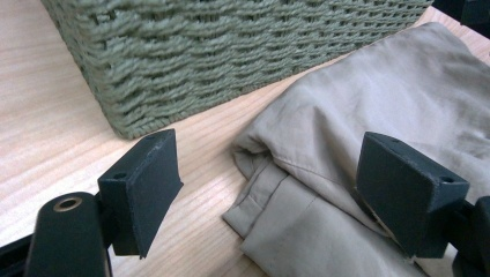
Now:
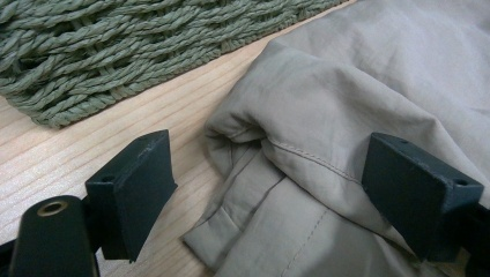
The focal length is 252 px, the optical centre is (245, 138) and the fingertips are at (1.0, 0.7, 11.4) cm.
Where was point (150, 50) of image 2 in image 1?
[199, 90]
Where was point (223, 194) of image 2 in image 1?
[249, 187]
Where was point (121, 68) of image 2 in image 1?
[180, 101]
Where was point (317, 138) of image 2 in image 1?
[304, 153]
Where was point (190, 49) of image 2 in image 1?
[222, 90]
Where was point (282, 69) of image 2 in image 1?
[282, 110]
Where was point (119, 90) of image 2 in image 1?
[175, 115]
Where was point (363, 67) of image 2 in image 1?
[339, 108]
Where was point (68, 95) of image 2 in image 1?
[144, 116]
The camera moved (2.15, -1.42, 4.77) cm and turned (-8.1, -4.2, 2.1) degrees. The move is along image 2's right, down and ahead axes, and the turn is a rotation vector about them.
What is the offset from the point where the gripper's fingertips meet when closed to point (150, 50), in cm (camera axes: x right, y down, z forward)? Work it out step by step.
Same point in image 1: (199, 90)
Lens distortion: small
Without the rotation = (199, 90) rotated by (8.1, 4.2, -2.1) degrees = (214, 54)
Shift in x = 214 - 150 = 64 px
Pixels from centre = 214 - 245 = -31 px
Depth = (focal length * move right - pixels from centre * move ahead) / shift = (252 * 2.15 - (-31) * 4.77) / 64 = (541.8 - (-147.87)) / 64 = 689.67 / 64 = 10.8 cm
Right of the camera = (x - centre x) * depth / focal length = (150 - 245) * 10.8 / 252 = -4.1 cm
Down from the camera = (y - centre y) * depth / focal length = (50 - 138) * 10.8 / 252 = -3.8 cm
Offset = (right, down, depth) - fingertips = (-4.1, -3.8, 10.8) - (1.0, 0.7, 11.4) = (-5.1, -4.5, -0.6) cm
Is that point where the fingertips would close? no
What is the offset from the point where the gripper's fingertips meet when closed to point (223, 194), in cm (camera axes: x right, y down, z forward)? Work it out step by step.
Same point in image 1: (249, 187)
Lens distortion: small
Without the rotation = (249, 187) rotated by (8.1, 4.2, -2.1) degrees = (268, 150)
Shift in x = 268 - 223 = 45 px
Pixels from centre = 268 - 245 = 23 px
Depth = (focal length * move right - pixels from centre * move ahead) / shift = (252 * 2.15 - 23 * 4.77) / 45 = (541.8 - 109.71) / 45 = 432.09 / 45 = 9.6 cm
Right of the camera = (x - centre x) * depth / focal length = (223 - 245) * 9.6 / 252 = -0.8 cm
Down from the camera = (y - centre y) * depth / focal length = (194 - 138) * 9.6 / 252 = 2.1 cm
Offset = (right, down, depth) - fingertips = (-0.8, 2.1, 9.6) - (1.0, 0.7, 11.4) = (-1.8, 1.4, -1.8) cm
Is that point where the fingertips would close? yes
